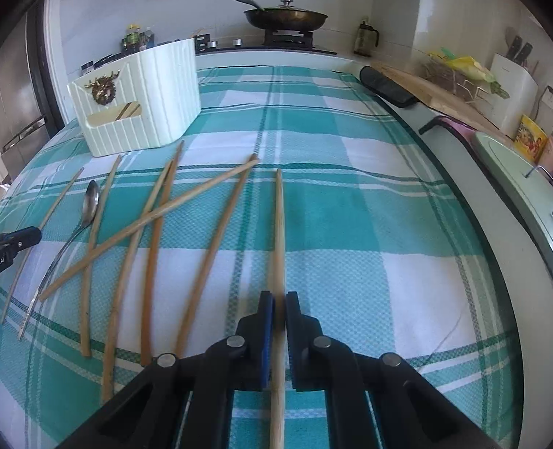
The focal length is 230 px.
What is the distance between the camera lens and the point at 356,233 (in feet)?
0.52

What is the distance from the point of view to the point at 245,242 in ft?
0.49

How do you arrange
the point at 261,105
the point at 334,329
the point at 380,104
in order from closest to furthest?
1. the point at 334,329
2. the point at 261,105
3. the point at 380,104

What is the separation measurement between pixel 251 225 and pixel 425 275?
0.436ft

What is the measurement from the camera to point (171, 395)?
0.151 ft

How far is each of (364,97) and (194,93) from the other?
32.2 cm

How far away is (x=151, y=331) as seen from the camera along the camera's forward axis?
0.11m

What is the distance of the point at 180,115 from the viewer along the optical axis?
0.764 ft

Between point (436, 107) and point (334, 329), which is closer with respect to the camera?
point (334, 329)

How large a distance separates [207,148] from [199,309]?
0.18 m

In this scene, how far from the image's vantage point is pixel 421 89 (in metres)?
0.23

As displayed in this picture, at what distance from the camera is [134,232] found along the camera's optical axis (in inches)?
5.77

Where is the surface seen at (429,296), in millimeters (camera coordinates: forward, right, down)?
(123, 106, 48)

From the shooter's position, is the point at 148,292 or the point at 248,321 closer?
the point at 248,321

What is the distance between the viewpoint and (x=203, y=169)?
202 mm

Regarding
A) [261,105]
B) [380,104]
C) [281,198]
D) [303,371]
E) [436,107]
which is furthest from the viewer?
[380,104]

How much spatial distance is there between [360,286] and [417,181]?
14.8 centimetres

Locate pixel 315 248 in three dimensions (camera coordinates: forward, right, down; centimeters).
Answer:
(14.8, 2.6, 1.6)

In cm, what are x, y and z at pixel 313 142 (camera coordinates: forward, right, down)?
(24.0, 4.1, -9.2)

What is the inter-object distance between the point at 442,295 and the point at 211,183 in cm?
20.0

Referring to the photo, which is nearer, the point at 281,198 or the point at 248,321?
the point at 248,321

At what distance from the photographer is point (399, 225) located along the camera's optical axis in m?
0.16

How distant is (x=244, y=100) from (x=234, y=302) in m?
0.33
